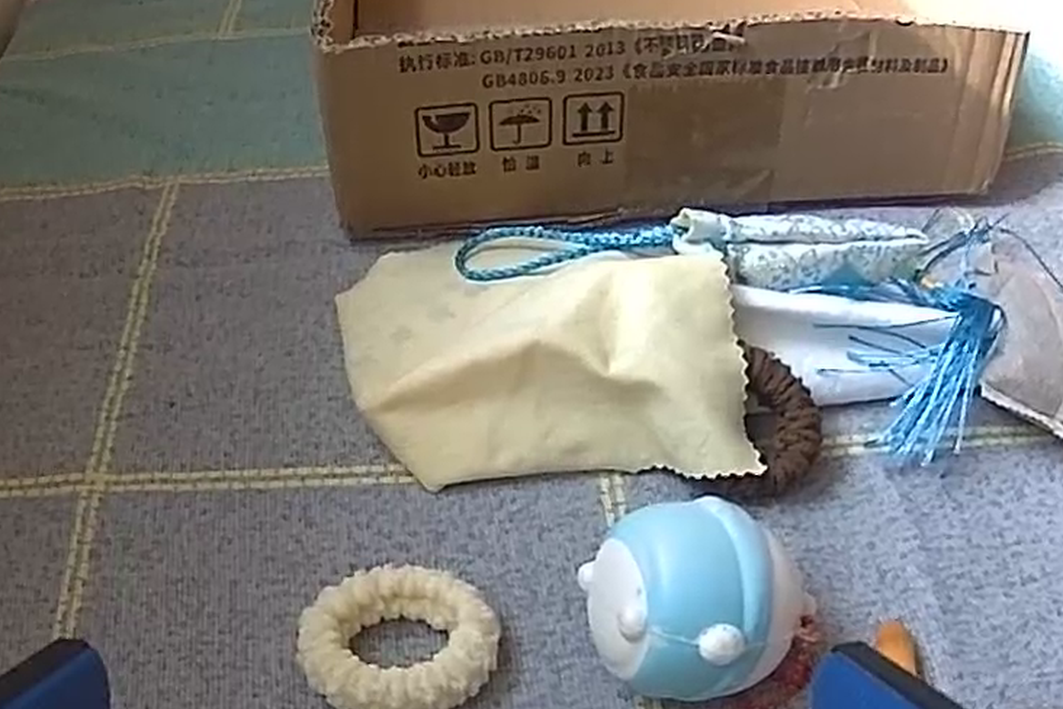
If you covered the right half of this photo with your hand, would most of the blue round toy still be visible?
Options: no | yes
no
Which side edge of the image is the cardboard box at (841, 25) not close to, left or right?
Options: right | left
left
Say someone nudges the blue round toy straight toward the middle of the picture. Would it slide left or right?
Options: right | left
left
